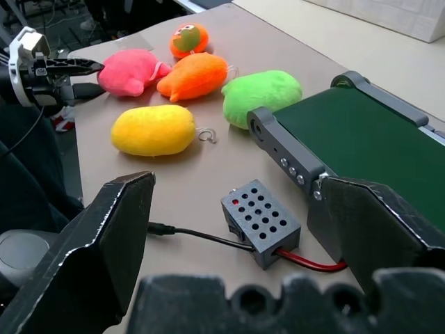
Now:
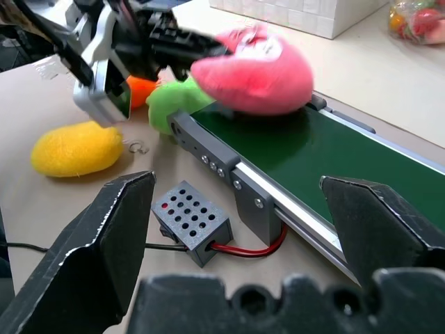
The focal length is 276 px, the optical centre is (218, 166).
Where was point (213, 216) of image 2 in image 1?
[285, 222]
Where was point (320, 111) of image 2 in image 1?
[419, 128]
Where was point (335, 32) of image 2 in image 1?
[435, 35]
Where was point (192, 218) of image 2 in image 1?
[263, 220]
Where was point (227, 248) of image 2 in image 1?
[294, 257]
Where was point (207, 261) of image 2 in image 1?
[269, 265]
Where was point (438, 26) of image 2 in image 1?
out of view
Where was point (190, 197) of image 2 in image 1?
[262, 198]
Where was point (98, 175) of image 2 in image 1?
[168, 158]
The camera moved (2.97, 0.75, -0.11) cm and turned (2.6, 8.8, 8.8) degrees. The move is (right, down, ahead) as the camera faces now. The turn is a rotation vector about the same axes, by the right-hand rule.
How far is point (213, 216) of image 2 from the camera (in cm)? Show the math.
Same point in image 1: (285, 222)
Lens distortion: small
Without the rotation = (285, 222) rotated by (-2.6, -8.8, -8.8) degrees = (250, 226)
Shift in x = 250 - 213 = 37 px
Pixels from centre = 250 - 218 = 32 px
Depth = (focal length × move right - pixels from centre × move ahead) / shift = (276 × 2.97 - 32 × (-0.11)) / 37 = (819.72 - (-3.52)) / 37 = 823.24 / 37 = 22.2 cm
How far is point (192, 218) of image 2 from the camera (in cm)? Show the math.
Same point in image 1: (263, 220)
Lens distortion: small
Without the rotation = (263, 220) rotated by (-2.6, -8.8, -8.8) degrees = (229, 228)
Shift in x = 229 - 192 = 37 px
Pixels from centre = 229 - 218 = 11 px
Depth = (focal length × move right - pixels from centre × move ahead) / shift = (276 × 2.97 - 11 × (-0.11)) / 37 = (819.72 - (-1.21)) / 37 = 820.93 / 37 = 22.2 cm
